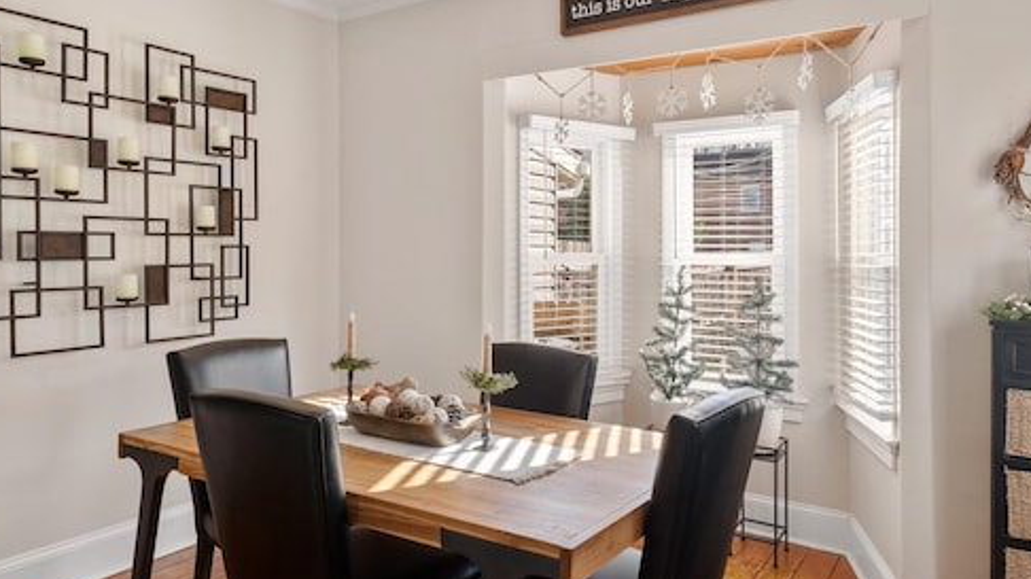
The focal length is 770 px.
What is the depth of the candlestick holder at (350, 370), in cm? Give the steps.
Edges: (374, 360), (347, 402)
Actual size ≈ 16.5 cm
Size in pixels = sqrt((374 - 347)^2 + (402 - 360)^2) = 50 px
Distance from the camera = focal length * actual size / size in pixels = 770 * 16.5 / 50 = 254.1 cm
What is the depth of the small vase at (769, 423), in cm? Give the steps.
Edges: (777, 403), (767, 448)
Actual size ≈ 20.2 cm
Size in pixels = sqrt((777 - 767)^2 + (448 - 403)^2) = 46 px
Distance from the camera = focal length * actual size / size in pixels = 770 * 20.2 / 46 = 338.1 cm
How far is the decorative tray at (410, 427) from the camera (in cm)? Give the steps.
Edges: (347, 422), (460, 437)
Actual size ≈ 34.1 cm
Size in pixels = sqrt((460 - 347)^2 + (437 - 422)^2) = 114 px
Distance from the camera = focal length * actual size / size in pixels = 770 * 34.1 / 114 = 230.3 cm
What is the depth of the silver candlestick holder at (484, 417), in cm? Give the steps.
Edges: (485, 391), (485, 450)
Actual size ≈ 17.6 cm
Size in pixels = 450 - 391 = 59 px
Distance from the camera = focal length * actual size / size in pixels = 770 * 17.6 / 59 = 229.7 cm
